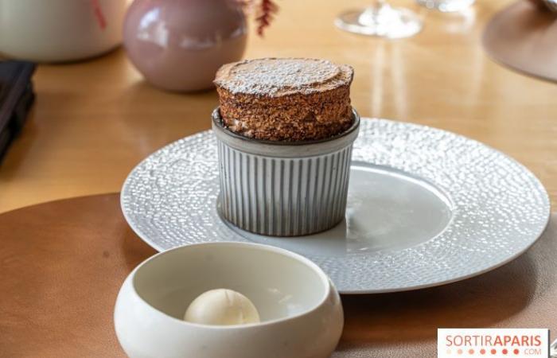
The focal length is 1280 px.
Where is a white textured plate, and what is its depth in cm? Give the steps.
Pixel: (385, 215)
Edges: (121, 199), (547, 215)
Size in pixels = sqrt((547 - 121)^2 + (215 - 199)^2) = 426 px
True size: about 28.1 cm
Distance from the camera = focal length * true size / size in pixels = 1280 * 28.1 / 426 = 84.4 cm
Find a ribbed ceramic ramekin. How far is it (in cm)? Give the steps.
Pixel: (284, 181)
Edges: (220, 180), (348, 181)
Size in pixels = sqrt((348 - 220)^2 + (181 - 180)^2) = 128 px
True size: about 8.1 cm
Distance from the camera = focal length * true size / size in pixels = 1280 * 8.1 / 128 = 81.0 cm
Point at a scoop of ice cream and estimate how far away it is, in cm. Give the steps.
Pixel: (222, 309)
Edges: (188, 308), (256, 309)
Size in pixels = sqrt((256 - 188)^2 + (309 - 308)^2) = 68 px
True size: about 3.6 cm
Distance from the camera = focal length * true size / size in pixels = 1280 * 3.6 / 68 = 67.8 cm
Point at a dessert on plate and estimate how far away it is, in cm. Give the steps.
Pixel: (284, 144)
Edges: (281, 235), (287, 58)
Size in pixels = sqrt((287 - 281)^2 + (235 - 58)^2) = 177 px
True size: about 11.1 cm
Distance from the camera = focal length * true size / size in pixels = 1280 * 11.1 / 177 = 80.3 cm
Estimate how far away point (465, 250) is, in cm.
78.4
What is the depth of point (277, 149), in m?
0.793
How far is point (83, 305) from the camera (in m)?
0.758
